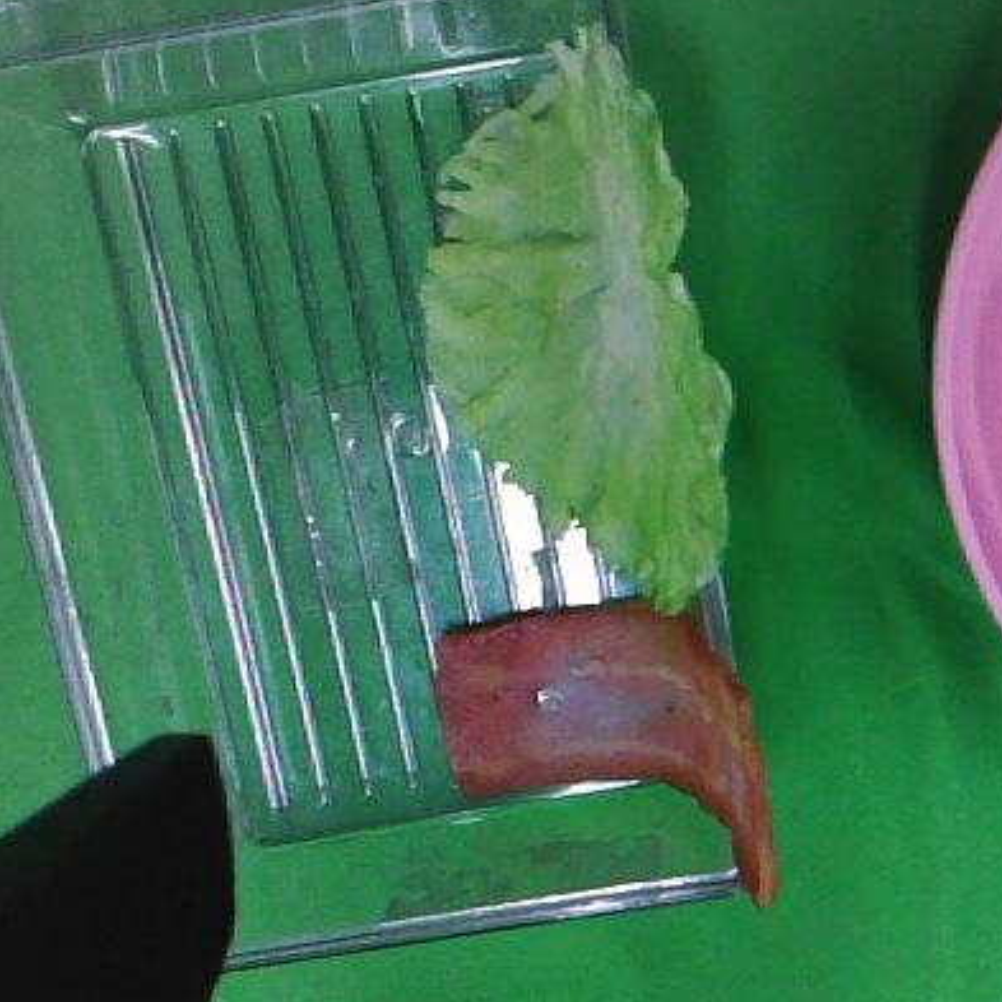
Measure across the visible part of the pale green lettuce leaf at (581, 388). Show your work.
Real span ≈ 10.5 cm
Edge pixels: (517, 106), (623, 568)
Apparent span = √((623 − 517)² + (568 − 106)²) = 474 px
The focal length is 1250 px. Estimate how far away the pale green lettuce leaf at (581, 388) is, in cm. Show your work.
Distance = focal length × real span / apparent span = 1250 × 10.5 / 474 = 27.7 cm
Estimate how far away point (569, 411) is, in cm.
28.6
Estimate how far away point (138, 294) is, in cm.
29.1
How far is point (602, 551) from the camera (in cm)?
29.0
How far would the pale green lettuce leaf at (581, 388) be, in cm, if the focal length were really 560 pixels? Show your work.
Distance = focal length × real span / apparent span = 560 × 10.5 / 474 = 12.4 cm
